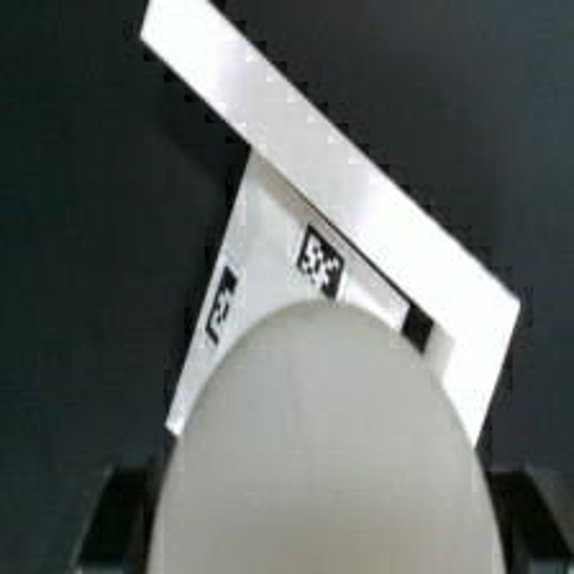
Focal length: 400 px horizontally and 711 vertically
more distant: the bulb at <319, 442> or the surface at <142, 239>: The surface at <142, 239>
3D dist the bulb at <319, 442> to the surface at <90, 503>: 1.8in
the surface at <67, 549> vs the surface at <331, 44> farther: The surface at <331, 44>
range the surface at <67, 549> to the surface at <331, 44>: 6.3in
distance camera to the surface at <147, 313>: 8.0in
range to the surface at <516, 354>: 7.7in
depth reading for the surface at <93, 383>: 8.1in
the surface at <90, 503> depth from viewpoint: 3.0in
